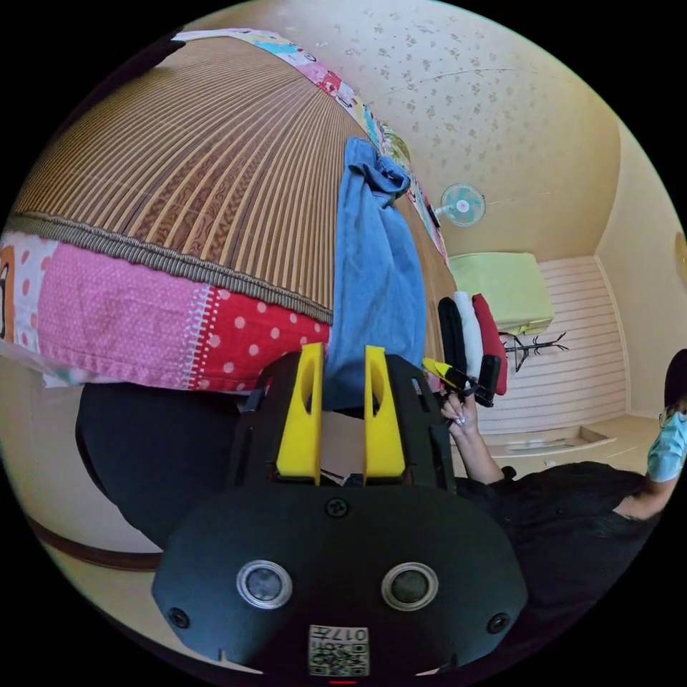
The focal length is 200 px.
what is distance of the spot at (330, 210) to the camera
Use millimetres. 227 mm
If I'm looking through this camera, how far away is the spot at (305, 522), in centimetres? 4.2 cm
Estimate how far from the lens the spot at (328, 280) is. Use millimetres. 201 mm
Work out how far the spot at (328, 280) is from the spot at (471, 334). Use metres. 0.637 m
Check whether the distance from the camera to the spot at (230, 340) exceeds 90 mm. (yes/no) Yes
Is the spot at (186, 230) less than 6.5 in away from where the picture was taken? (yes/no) Yes
